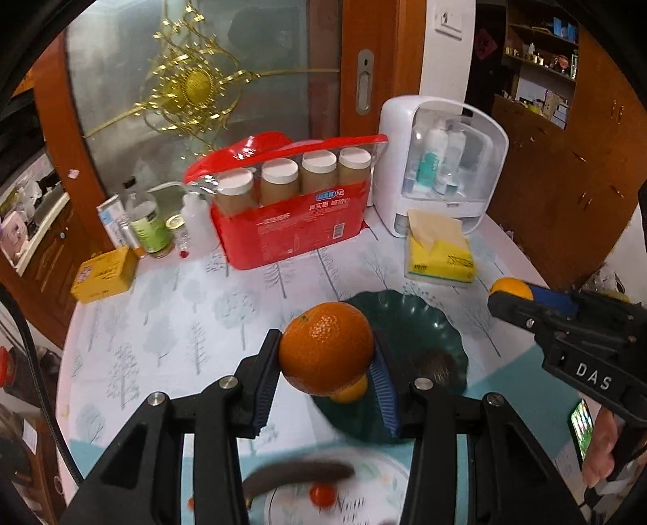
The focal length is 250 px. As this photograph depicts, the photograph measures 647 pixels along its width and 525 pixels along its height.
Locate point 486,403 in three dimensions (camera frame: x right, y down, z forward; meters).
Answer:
(0.055, 0.043, 0.061)

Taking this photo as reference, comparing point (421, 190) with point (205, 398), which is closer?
point (205, 398)

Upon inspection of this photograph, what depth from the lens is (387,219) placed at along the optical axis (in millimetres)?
496

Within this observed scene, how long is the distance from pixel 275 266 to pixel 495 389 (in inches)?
17.80

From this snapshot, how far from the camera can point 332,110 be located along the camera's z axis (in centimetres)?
47.3

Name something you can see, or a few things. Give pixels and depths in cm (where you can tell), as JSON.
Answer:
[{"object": "cherry tomato", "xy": [322, 494]}, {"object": "dark orange mandarin", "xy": [326, 348], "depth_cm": 9.6}, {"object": "dark banana", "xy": [298, 471], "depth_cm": 22.0}, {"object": "phone", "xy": [581, 423]}, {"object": "brown spiky fruit", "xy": [437, 366], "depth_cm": 27.9}, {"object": "yellow box", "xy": [103, 274]}]

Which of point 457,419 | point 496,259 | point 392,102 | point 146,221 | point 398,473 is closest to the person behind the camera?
point 457,419

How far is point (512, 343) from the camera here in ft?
1.133

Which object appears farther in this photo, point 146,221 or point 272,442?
point 146,221

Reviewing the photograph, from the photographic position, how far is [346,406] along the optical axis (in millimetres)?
294

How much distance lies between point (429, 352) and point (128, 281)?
0.593 m

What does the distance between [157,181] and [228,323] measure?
1.291 ft

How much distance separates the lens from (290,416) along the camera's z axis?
0.293 m

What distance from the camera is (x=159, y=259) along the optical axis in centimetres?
48.3

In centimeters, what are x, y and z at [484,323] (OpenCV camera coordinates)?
(29.6, 9.2, 37.7)

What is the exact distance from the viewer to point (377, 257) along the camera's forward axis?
0.483 m

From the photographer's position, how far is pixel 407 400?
0.239 feet

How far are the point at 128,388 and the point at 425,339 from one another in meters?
0.500
